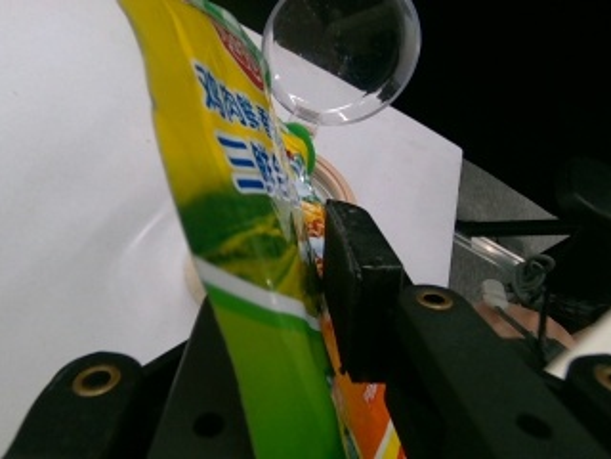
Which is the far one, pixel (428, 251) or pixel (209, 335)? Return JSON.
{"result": "pixel (428, 251)"}
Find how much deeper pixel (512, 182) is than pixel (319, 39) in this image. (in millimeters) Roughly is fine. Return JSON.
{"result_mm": 1177}
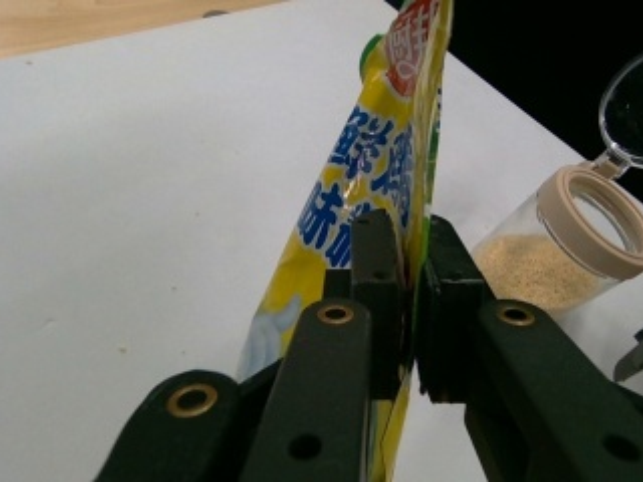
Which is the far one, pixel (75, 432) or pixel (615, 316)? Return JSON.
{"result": "pixel (615, 316)"}
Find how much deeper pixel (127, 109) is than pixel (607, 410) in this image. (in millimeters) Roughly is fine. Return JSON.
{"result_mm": 241}
